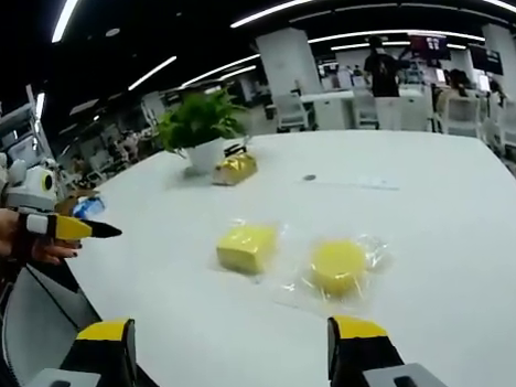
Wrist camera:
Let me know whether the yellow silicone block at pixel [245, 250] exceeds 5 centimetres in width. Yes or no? yes
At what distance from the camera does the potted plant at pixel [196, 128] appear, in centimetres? 73.3 centimetres
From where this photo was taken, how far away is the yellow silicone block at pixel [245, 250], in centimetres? 37.0 centimetres
